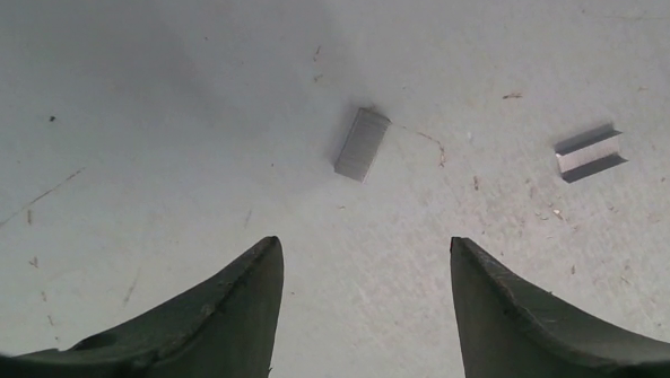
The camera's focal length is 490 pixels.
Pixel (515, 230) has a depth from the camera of 20.1 cm.
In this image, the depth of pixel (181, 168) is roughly 19.1 cm.
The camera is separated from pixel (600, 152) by 19.2 cm.
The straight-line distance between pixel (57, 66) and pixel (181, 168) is 5.5 cm.
